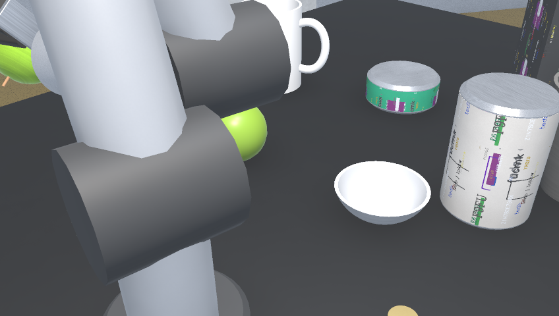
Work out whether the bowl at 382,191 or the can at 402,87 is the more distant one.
Of the bowl at 382,191 and the can at 402,87, the one sitting further away is the can.
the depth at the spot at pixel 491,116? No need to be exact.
The spot at pixel 491,116 sits 368 mm from the camera.
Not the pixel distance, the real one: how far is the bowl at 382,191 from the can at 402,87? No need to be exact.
The actual distance between the bowl at 382,191 and the can at 402,87 is close to 166 mm.
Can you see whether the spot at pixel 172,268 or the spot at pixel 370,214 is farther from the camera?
Of the spot at pixel 172,268 and the spot at pixel 370,214, the more distant from the viewpoint is the spot at pixel 370,214.
